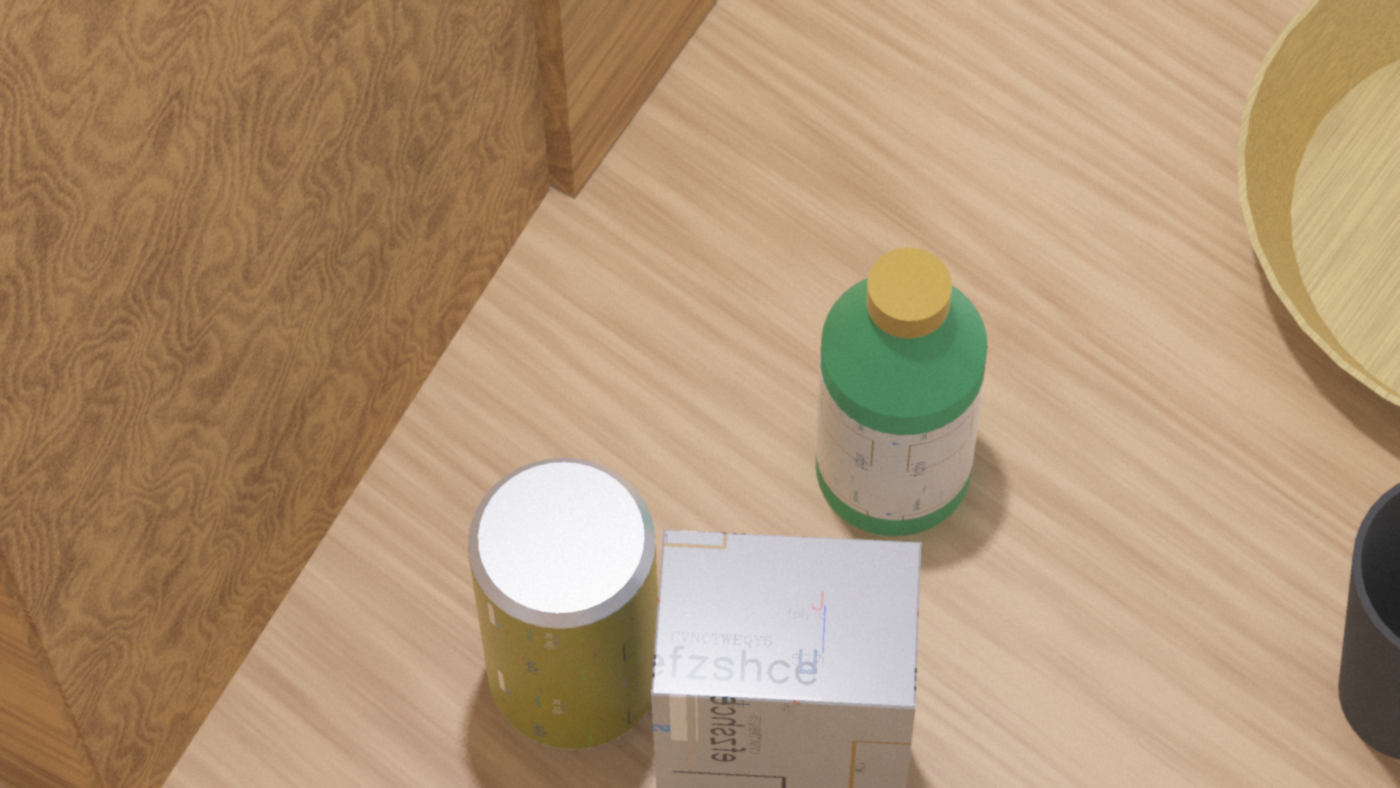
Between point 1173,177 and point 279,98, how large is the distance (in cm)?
45.1

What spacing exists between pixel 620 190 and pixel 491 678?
0.769 ft

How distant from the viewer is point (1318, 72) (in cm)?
144.2

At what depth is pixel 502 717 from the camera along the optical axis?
133.6 cm

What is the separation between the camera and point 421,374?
1395 millimetres

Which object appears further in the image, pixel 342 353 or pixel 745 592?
pixel 342 353

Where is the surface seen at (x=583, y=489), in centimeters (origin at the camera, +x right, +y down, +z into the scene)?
(-4.1, 3.4, 124.5)

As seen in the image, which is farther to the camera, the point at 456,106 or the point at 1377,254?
the point at 1377,254

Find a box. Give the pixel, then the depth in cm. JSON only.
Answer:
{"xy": [784, 661], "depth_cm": 116.6}

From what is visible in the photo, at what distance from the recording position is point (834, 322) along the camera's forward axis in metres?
1.291

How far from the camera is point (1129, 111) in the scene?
1.459 metres

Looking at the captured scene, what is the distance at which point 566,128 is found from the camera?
139.4cm

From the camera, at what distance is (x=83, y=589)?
116.5 centimetres

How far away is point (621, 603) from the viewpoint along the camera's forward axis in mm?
1228

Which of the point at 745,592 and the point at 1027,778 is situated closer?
the point at 745,592

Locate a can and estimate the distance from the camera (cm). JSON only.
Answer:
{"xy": [566, 601], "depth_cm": 122.5}

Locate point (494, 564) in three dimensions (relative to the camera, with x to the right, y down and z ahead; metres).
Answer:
(-0.072, 0.060, 1.232)

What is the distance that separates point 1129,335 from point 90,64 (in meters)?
0.542

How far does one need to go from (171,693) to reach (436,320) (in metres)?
0.190
